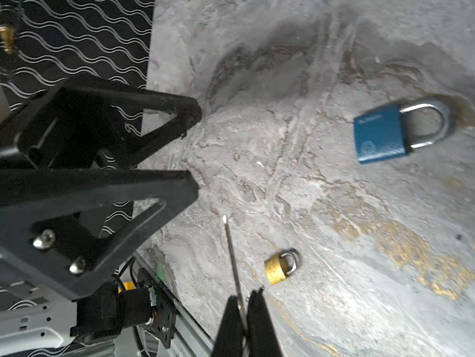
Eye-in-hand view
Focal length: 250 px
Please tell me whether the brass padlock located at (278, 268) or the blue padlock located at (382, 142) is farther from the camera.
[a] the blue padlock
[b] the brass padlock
[b] the brass padlock
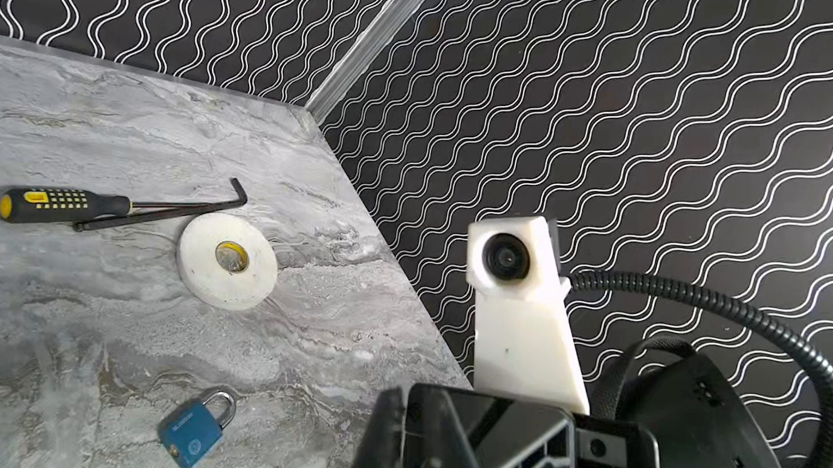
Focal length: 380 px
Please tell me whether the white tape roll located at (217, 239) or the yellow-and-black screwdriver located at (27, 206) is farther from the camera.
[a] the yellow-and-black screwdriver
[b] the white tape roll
[b] the white tape roll
